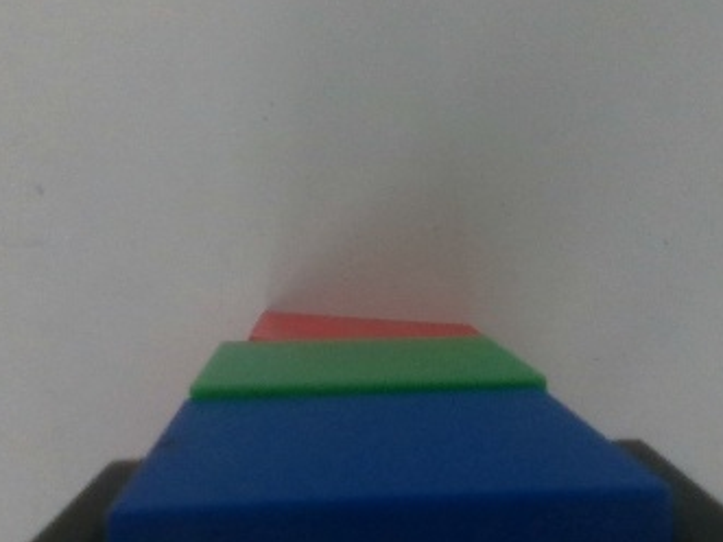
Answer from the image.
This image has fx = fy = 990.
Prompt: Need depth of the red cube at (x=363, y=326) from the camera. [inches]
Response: Estimated at 8.8 in.

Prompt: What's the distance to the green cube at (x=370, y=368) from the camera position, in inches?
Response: Depth: 7.0 in.

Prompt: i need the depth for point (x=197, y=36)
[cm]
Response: Looks like 22.2 cm.

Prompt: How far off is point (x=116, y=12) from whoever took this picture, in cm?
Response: 22.1 cm from the camera.

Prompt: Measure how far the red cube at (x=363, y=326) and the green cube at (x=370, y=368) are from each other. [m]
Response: I get 0.047 m.

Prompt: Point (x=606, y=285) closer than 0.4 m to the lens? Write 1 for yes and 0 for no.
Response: 1

